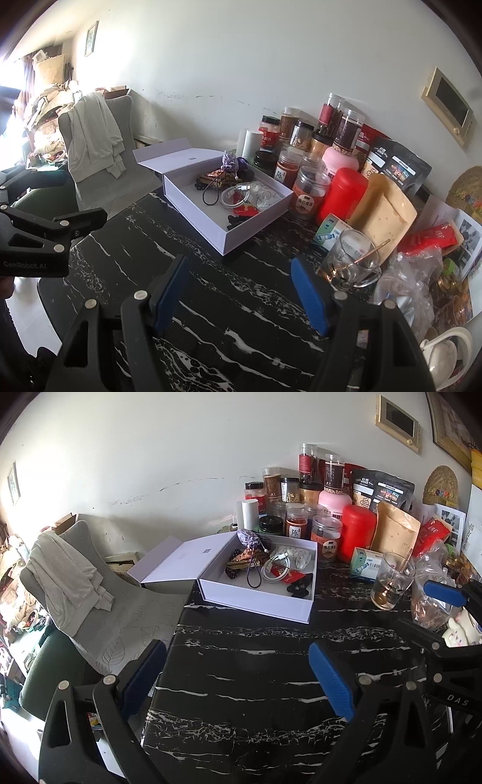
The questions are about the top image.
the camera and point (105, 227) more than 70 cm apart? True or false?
False
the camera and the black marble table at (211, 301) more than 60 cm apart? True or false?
False
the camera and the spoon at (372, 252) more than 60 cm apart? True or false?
False
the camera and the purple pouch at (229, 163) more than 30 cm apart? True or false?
True
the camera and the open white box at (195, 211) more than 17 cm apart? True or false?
True
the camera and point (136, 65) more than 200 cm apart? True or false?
False
